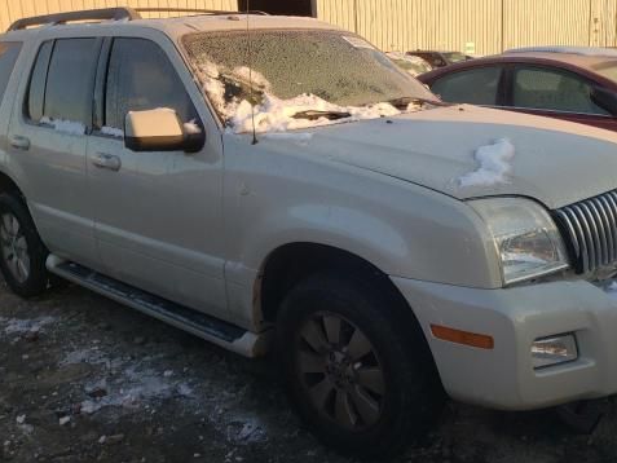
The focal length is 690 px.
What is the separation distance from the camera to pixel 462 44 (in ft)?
76.0

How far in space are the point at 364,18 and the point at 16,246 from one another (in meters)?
16.4

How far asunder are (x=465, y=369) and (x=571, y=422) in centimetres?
65

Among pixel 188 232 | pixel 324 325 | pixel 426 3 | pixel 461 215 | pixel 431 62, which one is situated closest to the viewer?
pixel 461 215

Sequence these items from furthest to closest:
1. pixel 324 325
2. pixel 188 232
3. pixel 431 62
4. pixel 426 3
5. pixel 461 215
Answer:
pixel 426 3
pixel 431 62
pixel 188 232
pixel 324 325
pixel 461 215

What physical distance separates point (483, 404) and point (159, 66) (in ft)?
7.40

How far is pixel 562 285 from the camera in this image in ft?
7.66

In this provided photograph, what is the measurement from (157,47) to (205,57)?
0.96ft

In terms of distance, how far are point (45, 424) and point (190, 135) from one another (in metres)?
1.55

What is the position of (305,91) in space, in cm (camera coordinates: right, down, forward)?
(-1, -70, 341)

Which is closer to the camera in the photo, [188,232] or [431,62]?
[188,232]

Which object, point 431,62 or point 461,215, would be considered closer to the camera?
point 461,215

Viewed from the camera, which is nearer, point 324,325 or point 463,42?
point 324,325

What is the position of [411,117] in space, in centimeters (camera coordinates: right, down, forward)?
(52, -57, 340)

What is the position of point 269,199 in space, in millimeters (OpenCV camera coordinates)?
(-160, -132, 2856)

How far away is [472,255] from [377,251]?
14.0 inches

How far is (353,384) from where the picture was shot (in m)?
2.75

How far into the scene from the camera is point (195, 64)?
3315mm

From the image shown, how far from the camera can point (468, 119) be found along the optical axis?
337cm

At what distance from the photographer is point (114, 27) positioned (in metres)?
3.86

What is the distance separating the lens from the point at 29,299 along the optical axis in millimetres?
5125

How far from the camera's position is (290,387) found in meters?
2.99

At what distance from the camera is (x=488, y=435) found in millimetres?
2966
